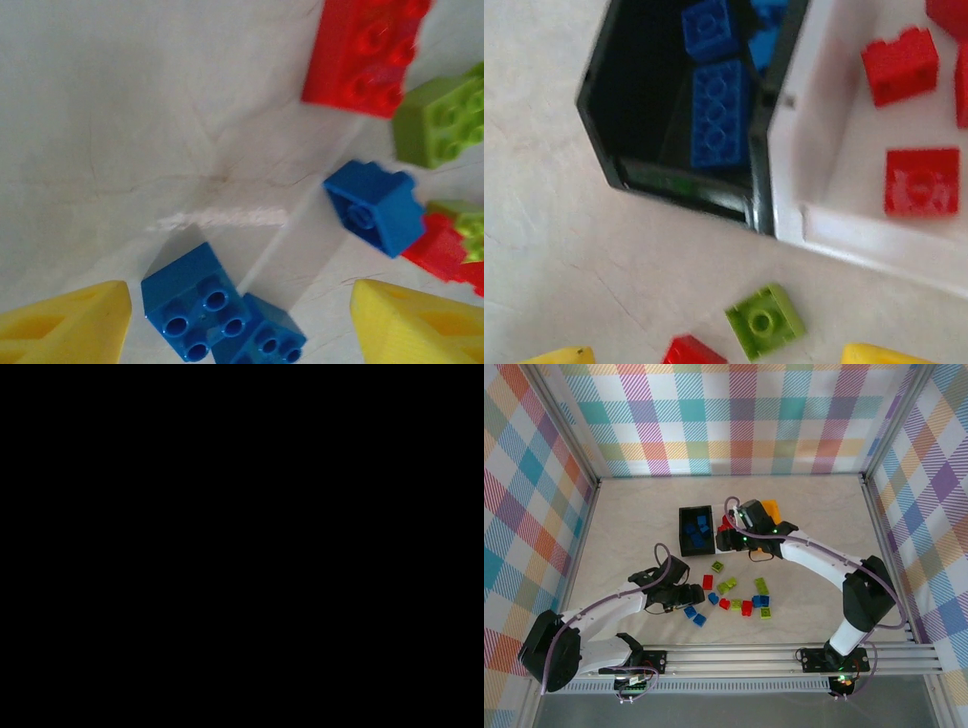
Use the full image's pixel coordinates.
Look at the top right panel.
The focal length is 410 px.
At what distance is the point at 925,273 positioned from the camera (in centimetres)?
17.9

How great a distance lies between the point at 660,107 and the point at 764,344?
0.166 m

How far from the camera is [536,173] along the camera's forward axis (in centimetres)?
35.0

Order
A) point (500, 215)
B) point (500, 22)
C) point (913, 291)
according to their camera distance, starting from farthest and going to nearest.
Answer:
point (500, 22)
point (500, 215)
point (913, 291)

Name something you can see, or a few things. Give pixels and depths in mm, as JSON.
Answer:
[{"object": "black bin", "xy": [605, 84], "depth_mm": 237}]

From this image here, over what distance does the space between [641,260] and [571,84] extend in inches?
6.82

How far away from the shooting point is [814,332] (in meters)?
0.226

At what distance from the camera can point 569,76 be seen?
1.177ft

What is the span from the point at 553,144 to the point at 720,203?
0.193 metres

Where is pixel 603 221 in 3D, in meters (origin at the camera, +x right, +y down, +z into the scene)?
(-0.094, 0.030, 0.308)

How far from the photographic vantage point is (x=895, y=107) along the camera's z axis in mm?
233

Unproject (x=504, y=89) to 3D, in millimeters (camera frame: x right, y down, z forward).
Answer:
(-215, -90, 396)

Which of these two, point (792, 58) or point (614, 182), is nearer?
point (792, 58)

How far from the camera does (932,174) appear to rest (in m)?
0.196

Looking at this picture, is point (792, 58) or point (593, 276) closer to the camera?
point (792, 58)

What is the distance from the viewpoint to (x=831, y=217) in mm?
191

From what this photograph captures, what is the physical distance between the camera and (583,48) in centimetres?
35.9

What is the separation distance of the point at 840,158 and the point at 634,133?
12.9 centimetres
